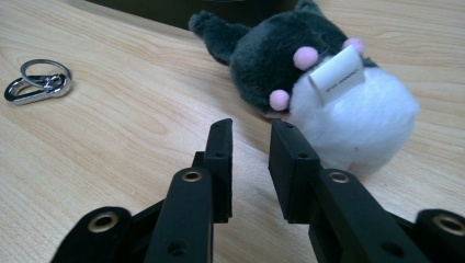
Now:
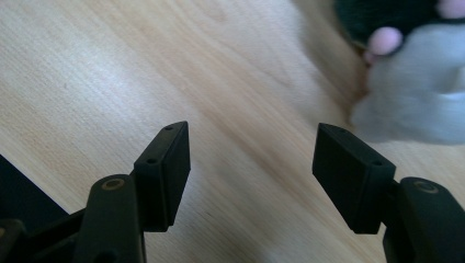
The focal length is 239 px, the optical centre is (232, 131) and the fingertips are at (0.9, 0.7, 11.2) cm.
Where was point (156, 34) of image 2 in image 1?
[110, 155]
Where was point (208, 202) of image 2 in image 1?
out of view
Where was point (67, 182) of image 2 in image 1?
out of view
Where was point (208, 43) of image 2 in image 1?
[155, 151]
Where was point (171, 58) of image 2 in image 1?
[123, 170]
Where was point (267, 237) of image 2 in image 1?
out of view
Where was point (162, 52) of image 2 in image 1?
[115, 167]
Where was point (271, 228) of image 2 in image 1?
out of view
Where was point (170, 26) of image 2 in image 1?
[122, 147]
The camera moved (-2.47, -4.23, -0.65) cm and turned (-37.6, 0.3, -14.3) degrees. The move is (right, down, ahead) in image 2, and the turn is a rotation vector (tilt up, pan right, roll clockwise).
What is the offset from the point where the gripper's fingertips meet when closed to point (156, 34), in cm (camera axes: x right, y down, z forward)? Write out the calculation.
Same point in image 1: (110, 155)
Lens distortion: small
Without the rotation = (110, 155) rotated by (37.6, -0.3, 14.3) degrees = (101, -59)
Disparity in y = -59 - 34 = -93 px
Pixels from centre = -59 - 131 = -190 px
Depth = (focal length · move down - pixels from centre · move ahead) / disparity = (239 · (-4.23) - (-190) · (-0.65)) / (-93) = (-1010.97 - 123.5) / (-93) = -1134.47 / (-93) = 12.2 cm
Right of the camera = (x - centre x) · depth / focal length = (156 - 232) · 12.2 / 239 = -3.9 cm
Down from the camera = (y - centre y) · depth / focal length = (34 - 131) · 12.2 / 239 = -5.0 cm
From the fingertips = (right, down, depth) - fingertips = (-3.9, -5.0, 12.2) - (0.9, 0.7, 11.2) = (-4.8, -5.7, 1.0) cm
Between the fingers? no
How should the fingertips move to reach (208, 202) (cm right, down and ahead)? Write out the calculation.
Same point in image 1: out of view, so can't triangulate
Depth ≈ 12.9 cm
Right of the camera = (x - centre x) · depth / focal length = (208 - 232) · 12.9 / 239 = -1.3 cm
Down from the camera = (y - centre y) · depth / focal length = (202 - 131) · 12.9 / 239 = 3.8 cm
From the fingertips = (right, down, depth) - fingertips = (-1.3, 3.8, 12.9) - (0.9, 0.7, 11.2) = (-2.2, 3.1, 1.7) cm
Between the fingers? no
